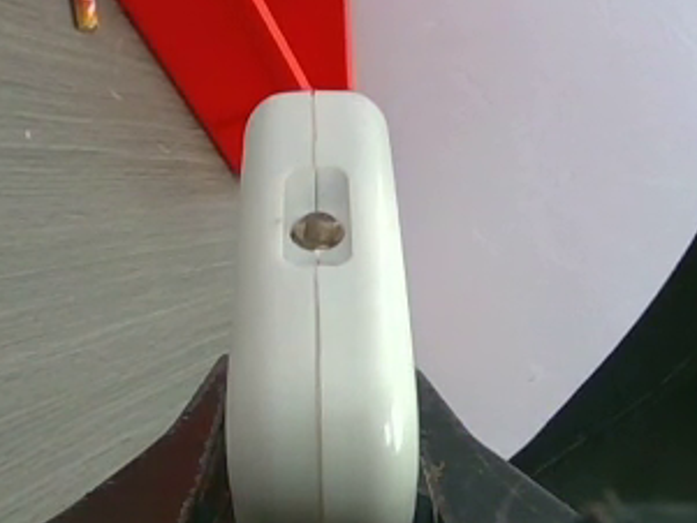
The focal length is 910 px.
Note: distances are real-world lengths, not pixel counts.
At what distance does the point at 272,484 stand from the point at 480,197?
702 millimetres

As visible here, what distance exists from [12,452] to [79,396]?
5.1 centimetres

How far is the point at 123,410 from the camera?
1.307 feet

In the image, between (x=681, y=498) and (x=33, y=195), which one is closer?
(x=681, y=498)

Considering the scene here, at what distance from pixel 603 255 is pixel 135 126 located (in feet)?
1.368

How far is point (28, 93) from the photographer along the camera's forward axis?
396mm

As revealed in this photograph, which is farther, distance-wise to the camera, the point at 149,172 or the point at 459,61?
the point at 459,61

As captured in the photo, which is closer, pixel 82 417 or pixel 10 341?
pixel 10 341

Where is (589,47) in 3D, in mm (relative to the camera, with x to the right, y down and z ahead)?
(194, -173, 735)

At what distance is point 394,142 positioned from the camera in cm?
78.1

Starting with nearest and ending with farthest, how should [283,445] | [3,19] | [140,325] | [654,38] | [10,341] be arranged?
[283,445] → [10,341] → [3,19] → [140,325] → [654,38]

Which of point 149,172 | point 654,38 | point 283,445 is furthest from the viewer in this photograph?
point 654,38

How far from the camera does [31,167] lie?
0.382m

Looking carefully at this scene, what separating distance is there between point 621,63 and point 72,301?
1.680 feet

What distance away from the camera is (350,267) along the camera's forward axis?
0.089 metres

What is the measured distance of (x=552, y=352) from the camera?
0.759 metres

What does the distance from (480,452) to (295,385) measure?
33 millimetres

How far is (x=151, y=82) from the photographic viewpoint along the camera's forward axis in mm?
522

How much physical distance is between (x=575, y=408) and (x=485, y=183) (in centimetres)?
60.4

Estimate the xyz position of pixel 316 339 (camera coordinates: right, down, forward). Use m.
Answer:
(-0.003, 0.007, 0.082)

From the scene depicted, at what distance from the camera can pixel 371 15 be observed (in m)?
0.780

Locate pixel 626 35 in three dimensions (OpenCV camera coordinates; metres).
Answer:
(0.222, -0.180, 0.727)

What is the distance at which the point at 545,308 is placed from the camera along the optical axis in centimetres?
75.8
